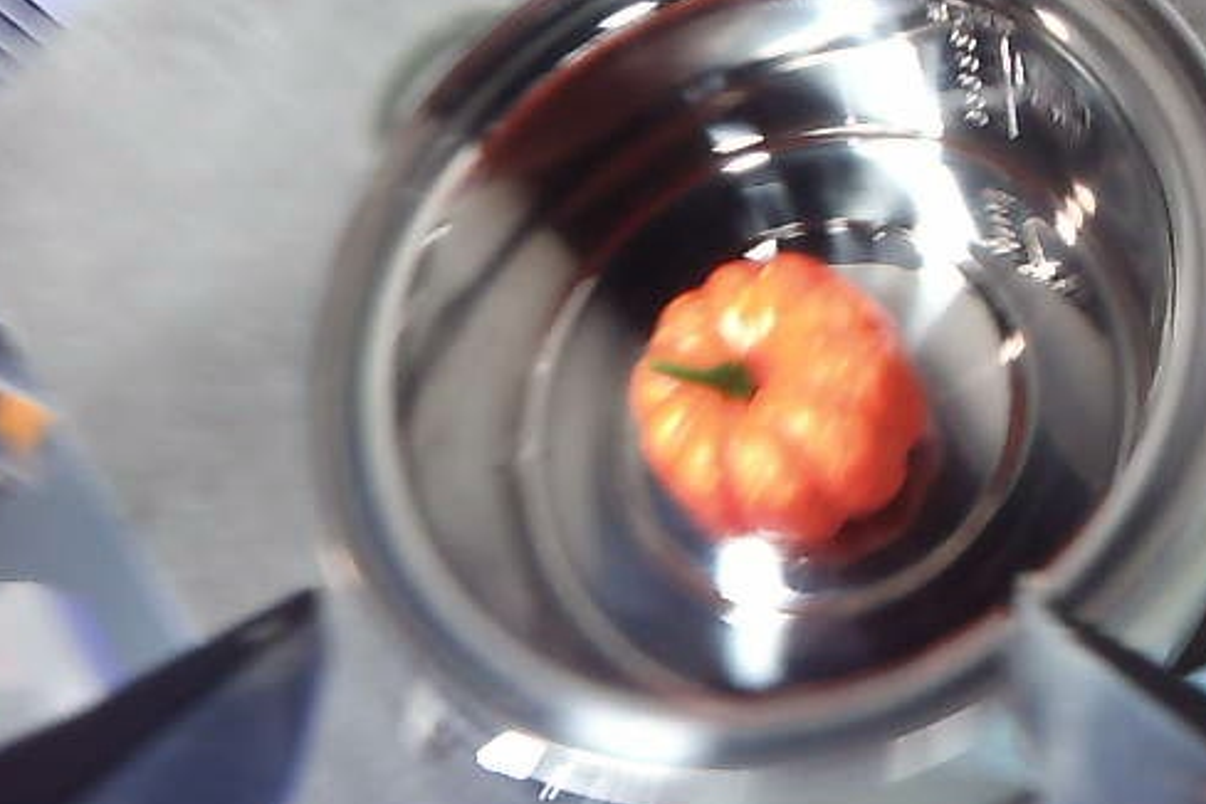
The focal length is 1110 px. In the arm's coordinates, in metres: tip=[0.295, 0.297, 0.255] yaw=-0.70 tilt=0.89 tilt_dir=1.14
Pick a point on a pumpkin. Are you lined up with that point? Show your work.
Pumpkin: at (782, 399)
Going straight down, the gripper lands at: (831, 767)
Gap right in the picture ~ -0.010 m
Gap up in the picture ~ 0.095 m
Picture right, in the arm's axes = (cos(yaw), sin(yaw)) = (cos(-0.70), sin(-0.70)) = (0.765, -0.644)
Picture up, in the arm's axes = (-sin(yaw), cos(yaw)) = (0.644, 0.765)
Move = gap right * picture right + gap up * picture up = -0.010 * (0.765, -0.644) + 0.095 * (0.644, 0.765) = (0.054, 0.079) m
Goal = tip + move = (0.295, 0.297) + (0.054, 0.079) = (0.349, 0.376) m
Distance to move = sqrt(0.054**2 + 0.079**2) = 0.096 m
Lined up (within 0.02 m)? 0.096 >= 0.02, so no
